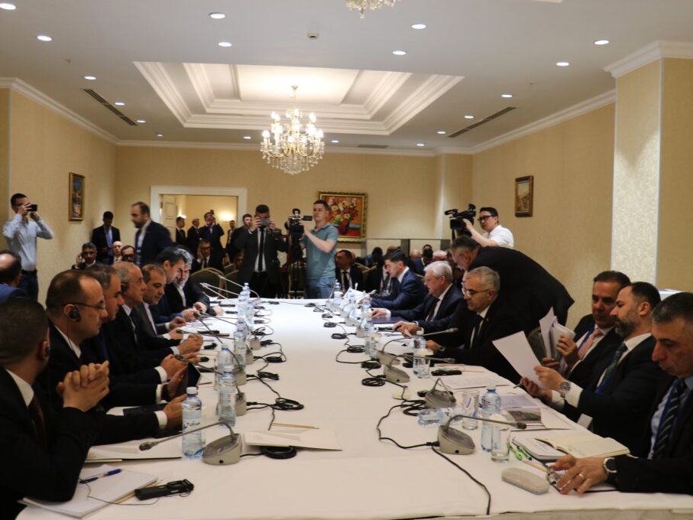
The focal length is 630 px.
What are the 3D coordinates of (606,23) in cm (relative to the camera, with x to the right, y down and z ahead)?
(216, -196, 522)

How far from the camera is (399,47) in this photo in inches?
236

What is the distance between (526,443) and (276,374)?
139cm

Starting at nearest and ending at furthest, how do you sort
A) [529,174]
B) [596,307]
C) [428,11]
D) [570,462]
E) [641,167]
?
[570,462]
[596,307]
[428,11]
[641,167]
[529,174]

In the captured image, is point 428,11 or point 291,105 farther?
point 291,105

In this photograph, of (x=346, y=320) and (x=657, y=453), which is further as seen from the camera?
(x=346, y=320)

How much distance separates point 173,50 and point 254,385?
4.41 meters

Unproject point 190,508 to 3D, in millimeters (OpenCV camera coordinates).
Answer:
(-400, 638, 1615)

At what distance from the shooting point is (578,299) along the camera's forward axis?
329 inches

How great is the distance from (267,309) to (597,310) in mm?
3575

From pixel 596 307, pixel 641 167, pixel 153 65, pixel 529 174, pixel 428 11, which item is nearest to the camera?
pixel 596 307

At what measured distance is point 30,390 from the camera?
1769mm

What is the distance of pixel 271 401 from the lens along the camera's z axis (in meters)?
2.66

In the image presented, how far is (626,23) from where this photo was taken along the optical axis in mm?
5222

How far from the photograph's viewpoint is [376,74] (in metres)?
8.26

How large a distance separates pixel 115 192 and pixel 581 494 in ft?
39.1

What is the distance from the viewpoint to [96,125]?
1065cm

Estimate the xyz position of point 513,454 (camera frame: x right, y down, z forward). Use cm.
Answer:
(54, 63, 203)

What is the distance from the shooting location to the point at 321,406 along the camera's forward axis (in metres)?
2.59

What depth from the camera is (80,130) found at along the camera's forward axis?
1016cm

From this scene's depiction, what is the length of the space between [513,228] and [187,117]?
565cm

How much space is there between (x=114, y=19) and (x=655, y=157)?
4985mm

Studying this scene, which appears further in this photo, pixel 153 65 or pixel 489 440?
pixel 153 65
